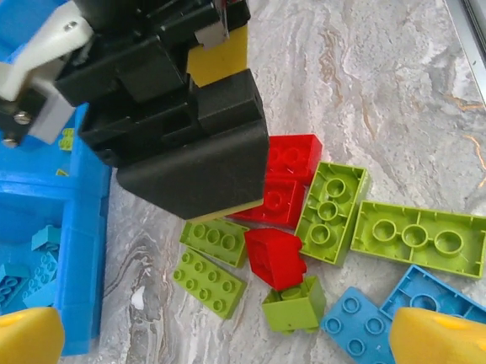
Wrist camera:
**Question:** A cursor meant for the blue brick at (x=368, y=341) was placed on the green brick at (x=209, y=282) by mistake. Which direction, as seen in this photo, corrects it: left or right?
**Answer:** right

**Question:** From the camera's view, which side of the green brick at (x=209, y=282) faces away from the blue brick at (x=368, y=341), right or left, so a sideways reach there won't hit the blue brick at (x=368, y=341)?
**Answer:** left

